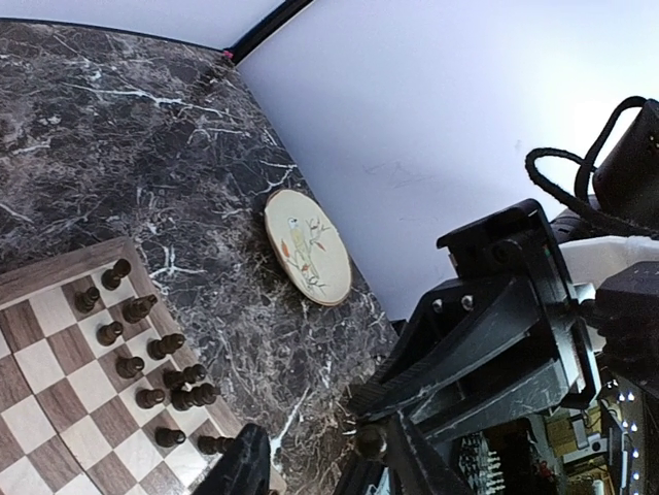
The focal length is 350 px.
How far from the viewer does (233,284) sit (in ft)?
1.341

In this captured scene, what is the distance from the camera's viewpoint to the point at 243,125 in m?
0.586

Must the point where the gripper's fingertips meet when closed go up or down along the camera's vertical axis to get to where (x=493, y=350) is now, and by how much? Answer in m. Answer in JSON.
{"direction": "up", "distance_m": 0.018}

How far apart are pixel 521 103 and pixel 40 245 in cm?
75.1

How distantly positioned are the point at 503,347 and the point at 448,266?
0.634 m

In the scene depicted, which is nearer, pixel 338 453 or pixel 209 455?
pixel 209 455

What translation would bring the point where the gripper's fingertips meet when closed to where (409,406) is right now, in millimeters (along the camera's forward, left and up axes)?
(20, -28, -1)

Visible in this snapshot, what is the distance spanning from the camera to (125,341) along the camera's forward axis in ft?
0.800

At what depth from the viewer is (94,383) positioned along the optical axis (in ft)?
0.679

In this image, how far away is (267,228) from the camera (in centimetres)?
47.3

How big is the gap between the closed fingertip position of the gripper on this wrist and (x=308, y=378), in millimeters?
363

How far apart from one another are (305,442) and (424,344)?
0.986ft

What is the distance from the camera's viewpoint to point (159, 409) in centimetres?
24.0

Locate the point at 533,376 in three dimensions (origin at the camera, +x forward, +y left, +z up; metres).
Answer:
(0.112, -0.081, -0.049)

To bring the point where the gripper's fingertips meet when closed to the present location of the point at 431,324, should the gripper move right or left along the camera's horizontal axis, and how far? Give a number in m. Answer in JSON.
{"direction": "right", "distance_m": 0.049}

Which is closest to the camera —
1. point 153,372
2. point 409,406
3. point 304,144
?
point 409,406

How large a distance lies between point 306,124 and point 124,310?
59.8 centimetres

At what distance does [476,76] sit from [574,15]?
257mm

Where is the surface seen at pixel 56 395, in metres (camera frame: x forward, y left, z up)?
(0.178, 0.179, -0.099)

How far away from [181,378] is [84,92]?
34.1 cm

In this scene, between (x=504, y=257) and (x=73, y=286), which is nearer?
(x=504, y=257)

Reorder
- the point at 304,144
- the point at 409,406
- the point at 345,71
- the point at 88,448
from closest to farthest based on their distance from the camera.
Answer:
the point at 409,406 → the point at 88,448 → the point at 345,71 → the point at 304,144

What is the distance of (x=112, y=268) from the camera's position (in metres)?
0.261

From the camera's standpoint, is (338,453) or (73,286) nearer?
(73,286)

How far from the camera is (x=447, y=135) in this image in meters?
0.637

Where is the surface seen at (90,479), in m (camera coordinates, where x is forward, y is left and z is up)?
(0.167, 0.155, -0.155)

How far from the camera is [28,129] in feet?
0.821
